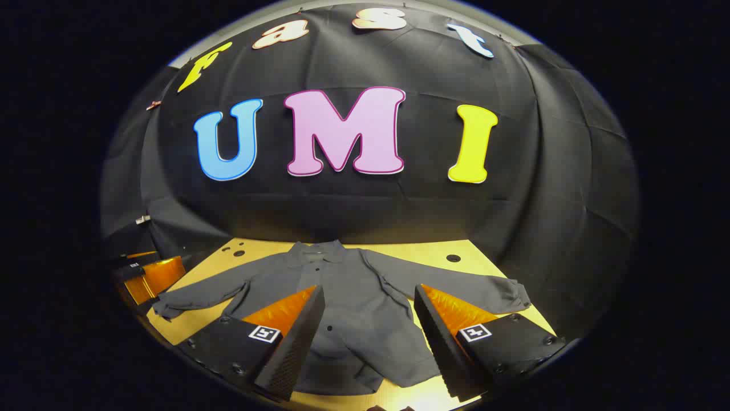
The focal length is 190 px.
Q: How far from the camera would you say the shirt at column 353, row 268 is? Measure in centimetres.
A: 53.0 centimetres
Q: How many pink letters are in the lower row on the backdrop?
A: There is one pink letter in the lower row.
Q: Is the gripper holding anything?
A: No, its two fingers are open with nothing held between them.
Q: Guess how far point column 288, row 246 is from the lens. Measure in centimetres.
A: 65.8 centimetres
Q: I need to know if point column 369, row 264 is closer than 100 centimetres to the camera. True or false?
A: true
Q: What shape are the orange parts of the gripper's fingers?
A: Roughly triangular
